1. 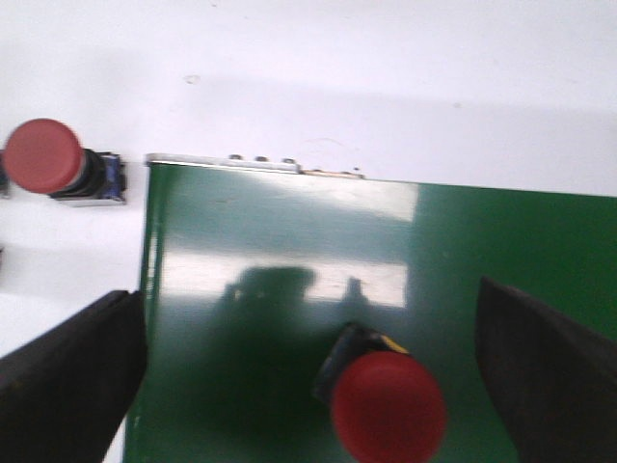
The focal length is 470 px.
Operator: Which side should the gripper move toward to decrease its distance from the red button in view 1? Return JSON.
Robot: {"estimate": "left"}
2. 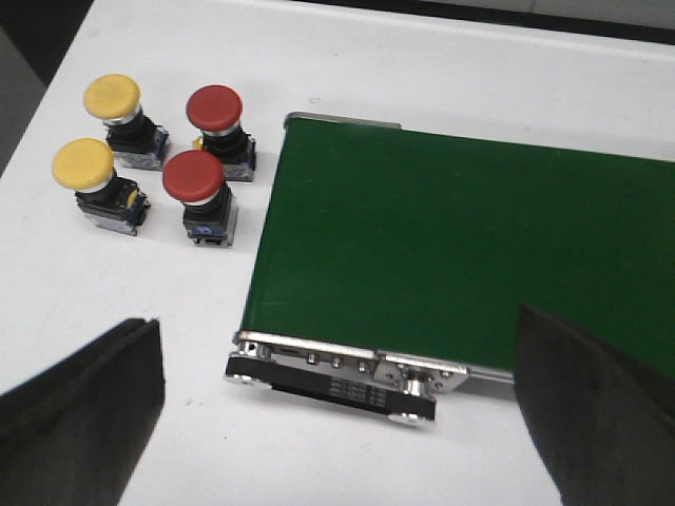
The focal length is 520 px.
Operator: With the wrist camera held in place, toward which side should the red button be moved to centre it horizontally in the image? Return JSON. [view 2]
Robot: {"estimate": "right"}
